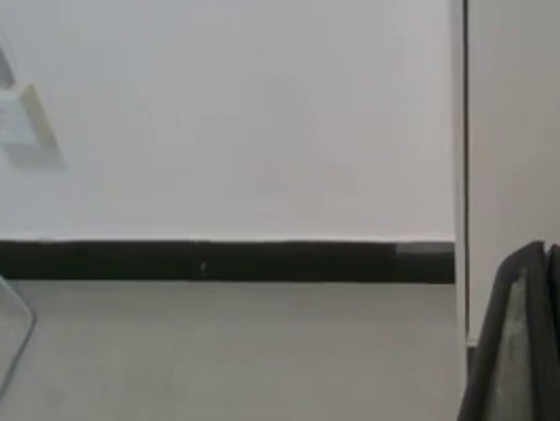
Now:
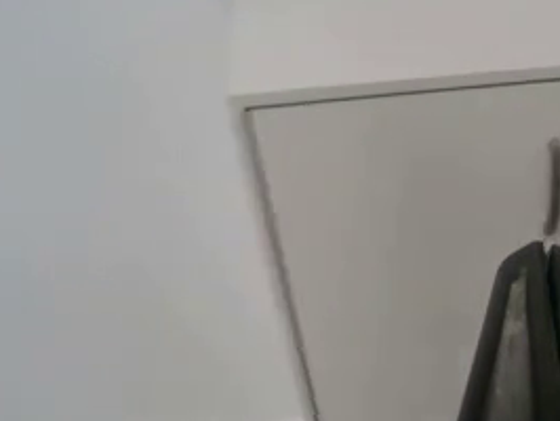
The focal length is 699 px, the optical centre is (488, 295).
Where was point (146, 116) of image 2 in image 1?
out of view
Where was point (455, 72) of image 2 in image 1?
out of view
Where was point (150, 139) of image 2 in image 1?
out of view
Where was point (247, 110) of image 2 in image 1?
out of view
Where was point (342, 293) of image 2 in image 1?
out of view
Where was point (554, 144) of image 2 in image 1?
out of view
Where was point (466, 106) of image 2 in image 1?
out of view
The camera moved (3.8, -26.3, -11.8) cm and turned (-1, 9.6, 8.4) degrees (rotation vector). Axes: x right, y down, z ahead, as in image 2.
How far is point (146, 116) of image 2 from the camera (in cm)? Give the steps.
Match in image 1: out of view, so can't triangulate
Depth by eye ≈ 69.6 cm
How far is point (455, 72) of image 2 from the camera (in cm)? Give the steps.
Match in image 1: out of view, so can't triangulate
Depth by eye ≈ 45.8 cm
